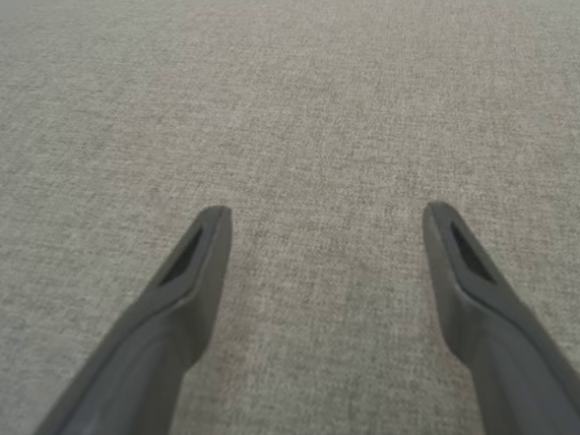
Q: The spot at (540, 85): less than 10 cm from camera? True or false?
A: false
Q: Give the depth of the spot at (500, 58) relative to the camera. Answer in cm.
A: 18.0 cm
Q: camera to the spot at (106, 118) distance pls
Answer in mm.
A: 174 mm
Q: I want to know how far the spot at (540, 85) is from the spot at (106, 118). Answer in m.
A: 0.155 m
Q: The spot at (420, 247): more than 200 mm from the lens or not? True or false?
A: false
